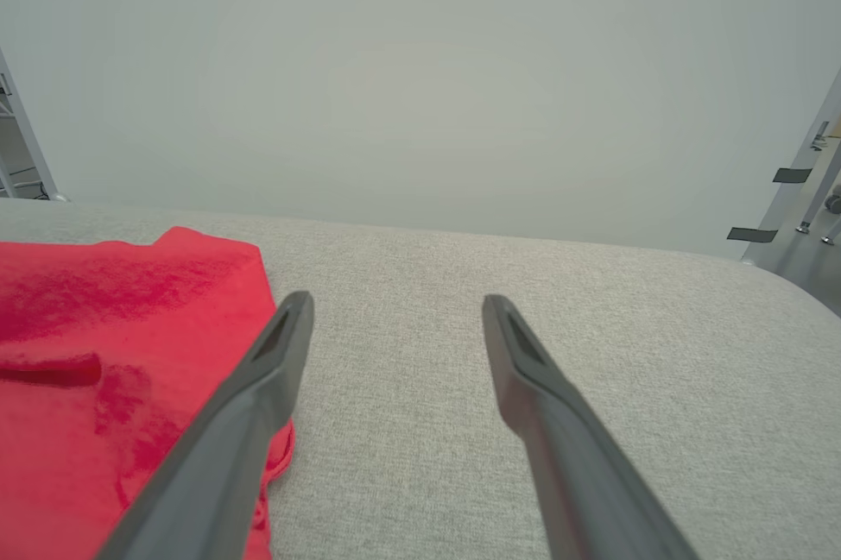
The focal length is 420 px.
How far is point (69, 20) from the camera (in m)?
0.603
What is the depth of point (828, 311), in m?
0.341
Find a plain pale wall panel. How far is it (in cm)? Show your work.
Pixel: (392, 86)
Endpoints: (26, 107), (819, 107)
Size in pixels = 819 - 26 = 793 px
Physical size: about 117.6 cm
Depth = focal length * physical size / size in pixels = 420 * 117.6 / 793 = 62.3 cm
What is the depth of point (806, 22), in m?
0.463
